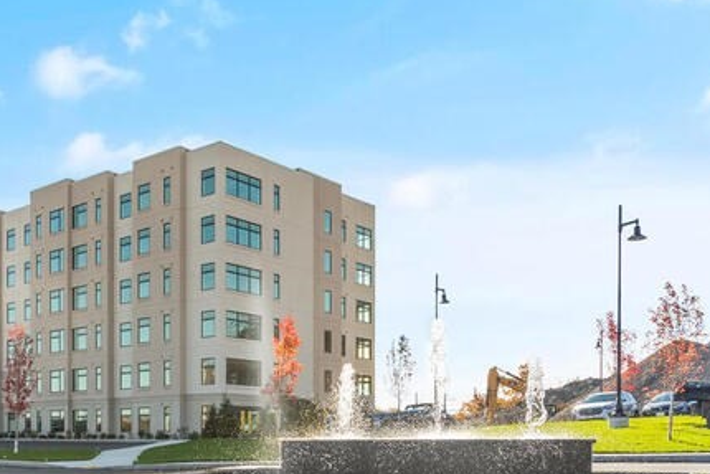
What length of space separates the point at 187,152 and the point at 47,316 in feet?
57.3

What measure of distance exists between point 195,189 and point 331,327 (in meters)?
14.3

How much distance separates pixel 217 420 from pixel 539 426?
2174 cm

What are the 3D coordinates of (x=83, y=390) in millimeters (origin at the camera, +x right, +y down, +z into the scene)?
(-18546, 10522, 56849)

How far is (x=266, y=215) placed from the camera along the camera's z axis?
55.2 meters

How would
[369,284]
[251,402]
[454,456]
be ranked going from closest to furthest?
[454,456] → [251,402] → [369,284]

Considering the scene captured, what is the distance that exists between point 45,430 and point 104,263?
1310 centimetres

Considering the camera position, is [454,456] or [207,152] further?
[207,152]

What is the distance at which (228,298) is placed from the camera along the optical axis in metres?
51.1

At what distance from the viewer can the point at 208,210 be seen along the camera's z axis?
51776 millimetres

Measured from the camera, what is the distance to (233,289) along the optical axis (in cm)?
5156

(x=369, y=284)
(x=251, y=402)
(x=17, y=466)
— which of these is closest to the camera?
(x=17, y=466)

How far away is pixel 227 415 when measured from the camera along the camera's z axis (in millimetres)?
45459

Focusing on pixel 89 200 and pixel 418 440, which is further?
pixel 89 200

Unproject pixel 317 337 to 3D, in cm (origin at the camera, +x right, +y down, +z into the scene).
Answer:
(-268, 688, 5844)

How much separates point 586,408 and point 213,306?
23144mm

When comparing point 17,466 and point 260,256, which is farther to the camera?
point 260,256

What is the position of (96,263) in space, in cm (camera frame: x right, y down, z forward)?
(-1771, 186, 5751)

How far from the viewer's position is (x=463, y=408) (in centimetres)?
7870

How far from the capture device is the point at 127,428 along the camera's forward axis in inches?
2143

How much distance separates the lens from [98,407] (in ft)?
183

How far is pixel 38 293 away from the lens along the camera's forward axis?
60994 mm

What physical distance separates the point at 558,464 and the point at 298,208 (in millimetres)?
48108
